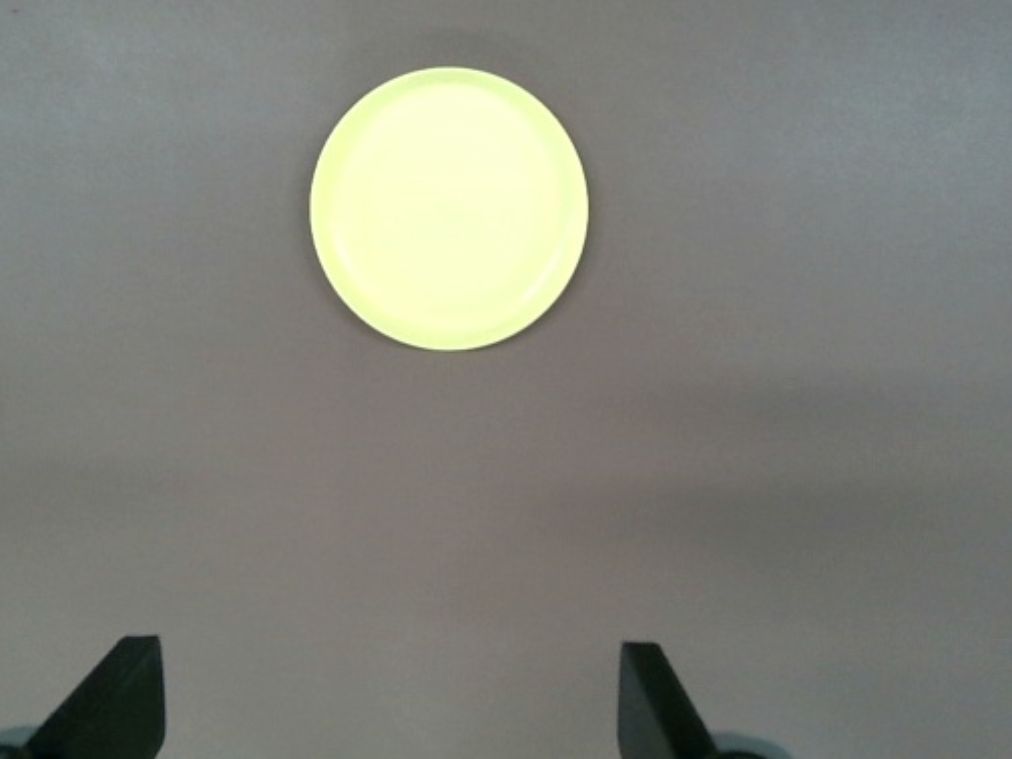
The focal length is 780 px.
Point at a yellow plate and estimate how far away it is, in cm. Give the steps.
Pixel: (448, 209)
Endpoints: (449, 69), (449, 350)
Span in pixels = 350 - 69 = 281 px
True span ≈ 18.5 cm
Depth = focal length × true span / span in pixels = 780 × 18.5 / 281 = 51.4 cm
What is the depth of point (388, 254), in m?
0.533
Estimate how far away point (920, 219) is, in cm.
52.8
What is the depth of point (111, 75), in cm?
51.5
